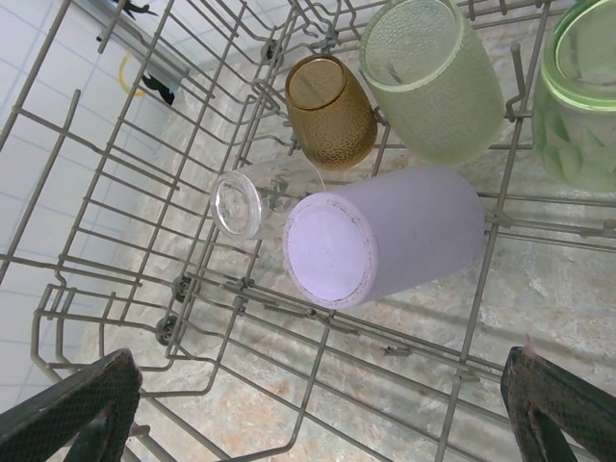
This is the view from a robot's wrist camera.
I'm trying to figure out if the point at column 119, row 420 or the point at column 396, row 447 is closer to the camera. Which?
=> the point at column 119, row 420
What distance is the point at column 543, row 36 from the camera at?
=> 0.324 meters
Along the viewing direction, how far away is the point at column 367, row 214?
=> 0.181 meters
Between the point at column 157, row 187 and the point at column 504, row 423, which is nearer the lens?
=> the point at column 504, row 423
